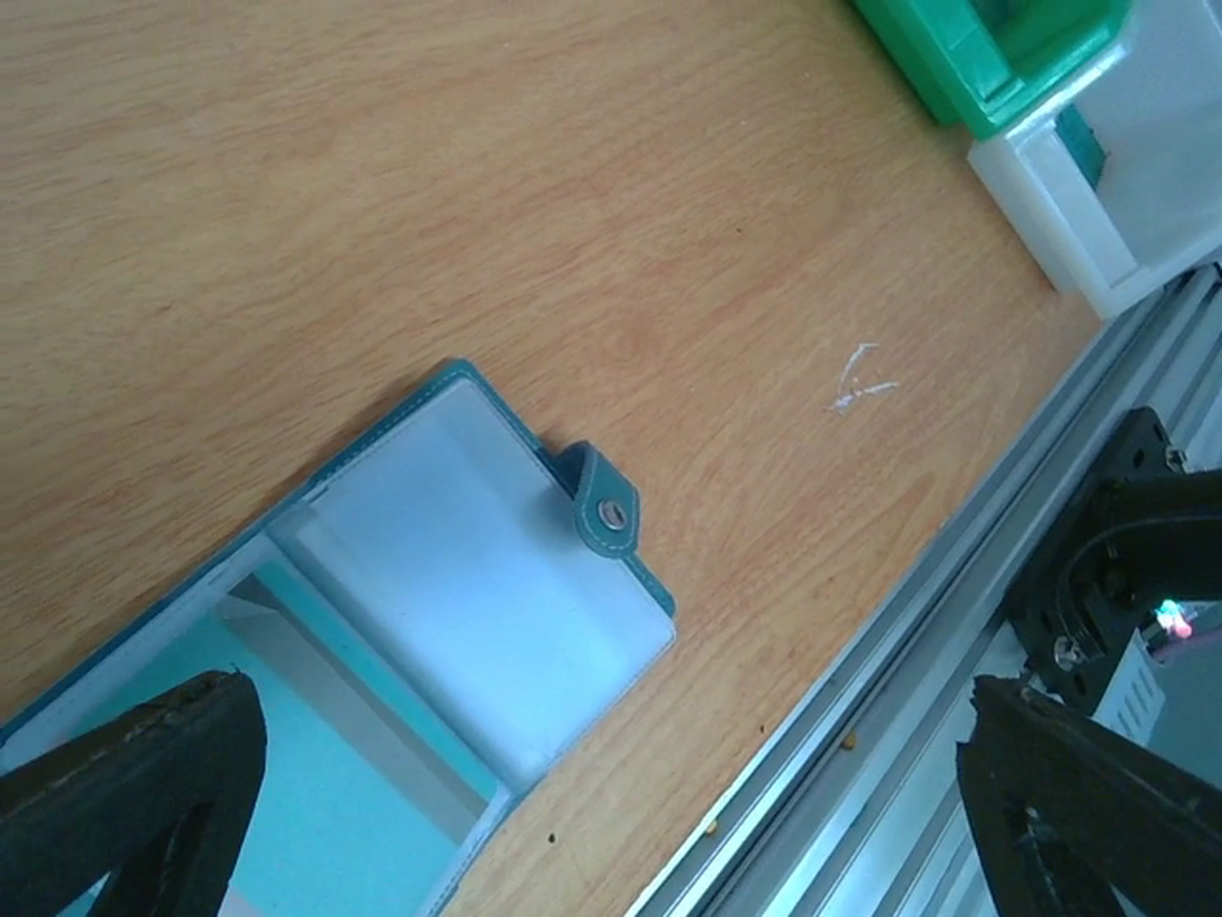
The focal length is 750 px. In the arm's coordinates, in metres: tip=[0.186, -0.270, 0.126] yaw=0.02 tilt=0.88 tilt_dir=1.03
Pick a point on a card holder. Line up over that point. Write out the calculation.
Card holder: at (440, 612)
Spot straight below the gripper: (375, 683)
Error right in the picture ≈ 0.014 m
Error up in the picture ≈ 0.018 m
Picture right, in the arm's axes = (cos(yaw), sin(yaw)) = (cos(0.02), sin(0.02)) = (1.000, 0.020)
Picture up, in the arm's axes = (-sin(yaw), cos(yaw)) = (-0.020, 1.000)
Move = error right × picture right + error up × picture up = 0.014 × (1.000, 0.020) + 0.018 × (-0.020, 1.000) = (0.014, 0.018) m
Goal = tip + move = (0.186, -0.270) + (0.014, 0.018) = (0.200, -0.252) m
Length of the move = √(0.014² + 0.018²) = 0.023 m
Lined up to begin with (within 0.02 m)? 0.023 ≥ 0.02, so no
